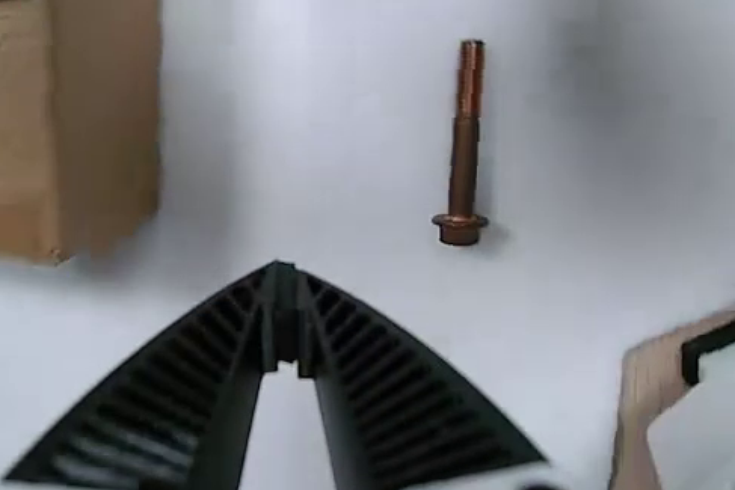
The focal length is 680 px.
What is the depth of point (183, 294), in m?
0.299
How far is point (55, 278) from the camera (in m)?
0.319
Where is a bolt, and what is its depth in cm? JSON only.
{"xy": [464, 145], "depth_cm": 23.8}
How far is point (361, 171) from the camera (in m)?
0.262
